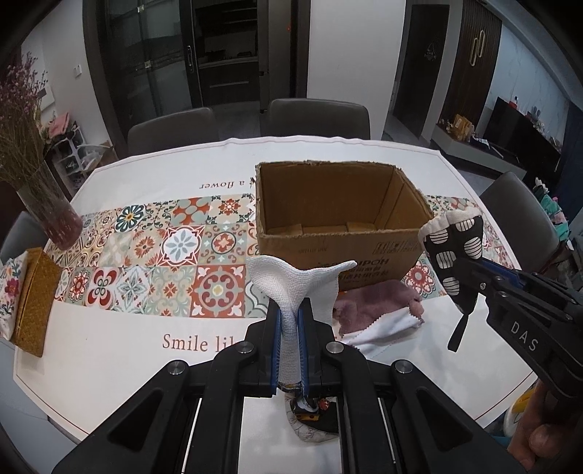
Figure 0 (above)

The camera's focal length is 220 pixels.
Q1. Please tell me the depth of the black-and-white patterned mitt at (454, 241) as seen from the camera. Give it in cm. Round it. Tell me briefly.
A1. 14 cm or so.

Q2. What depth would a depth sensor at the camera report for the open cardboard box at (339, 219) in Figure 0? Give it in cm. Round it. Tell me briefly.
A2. The open cardboard box at (339, 219) in Figure 0 sits about 43 cm away.

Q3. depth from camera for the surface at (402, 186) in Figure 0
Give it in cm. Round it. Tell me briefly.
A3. Somewhere near 32 cm.

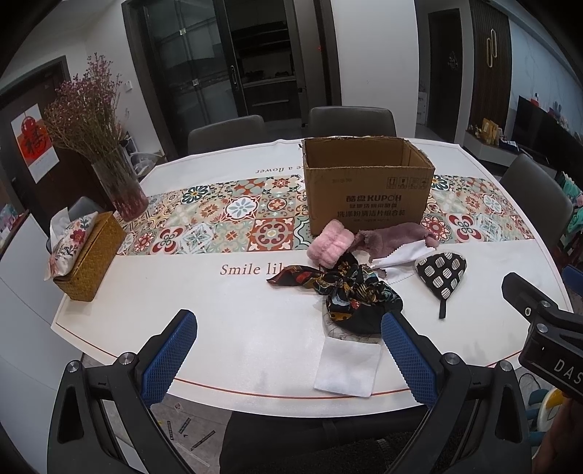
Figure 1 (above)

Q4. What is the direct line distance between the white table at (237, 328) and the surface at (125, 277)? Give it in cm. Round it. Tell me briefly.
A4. 35 cm

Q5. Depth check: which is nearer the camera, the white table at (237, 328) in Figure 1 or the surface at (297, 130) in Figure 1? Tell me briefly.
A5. Closer: the white table at (237, 328) in Figure 1

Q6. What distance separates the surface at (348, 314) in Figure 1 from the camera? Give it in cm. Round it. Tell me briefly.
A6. That's 30 cm.

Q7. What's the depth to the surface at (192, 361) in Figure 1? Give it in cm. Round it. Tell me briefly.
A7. About 31 cm.

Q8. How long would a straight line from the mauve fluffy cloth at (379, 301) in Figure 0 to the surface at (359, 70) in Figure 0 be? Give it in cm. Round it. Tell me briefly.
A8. Roughly 147 cm.

